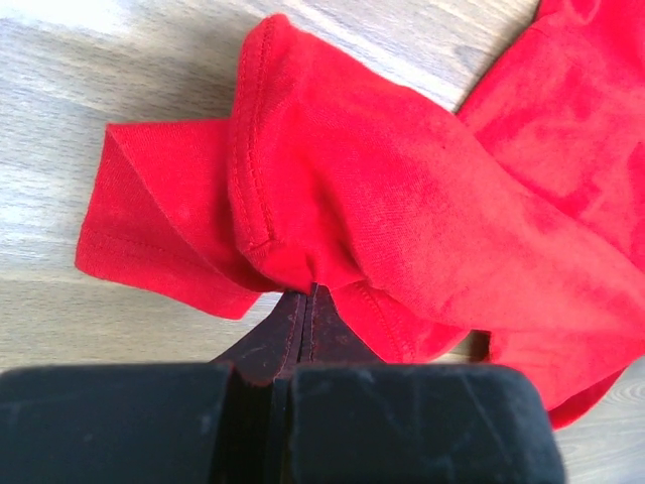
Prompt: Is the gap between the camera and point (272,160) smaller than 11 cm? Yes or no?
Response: No.

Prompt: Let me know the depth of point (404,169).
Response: 15.7 cm.

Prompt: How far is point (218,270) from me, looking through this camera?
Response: 15.0 cm.

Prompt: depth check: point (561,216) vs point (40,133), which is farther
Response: Point (561,216).

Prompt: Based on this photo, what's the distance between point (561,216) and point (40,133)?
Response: 25.7 cm.

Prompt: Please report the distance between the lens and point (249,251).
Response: 13.8 cm.

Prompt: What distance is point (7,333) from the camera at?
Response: 15.0 cm.

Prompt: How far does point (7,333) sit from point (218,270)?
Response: 8.5 cm.

